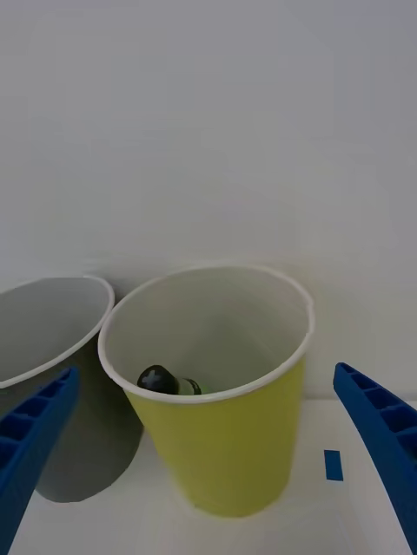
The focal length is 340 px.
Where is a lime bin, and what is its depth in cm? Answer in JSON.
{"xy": [234, 451], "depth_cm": 30.6}
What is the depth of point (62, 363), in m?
0.310
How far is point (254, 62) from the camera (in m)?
0.310
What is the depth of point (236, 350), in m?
0.456
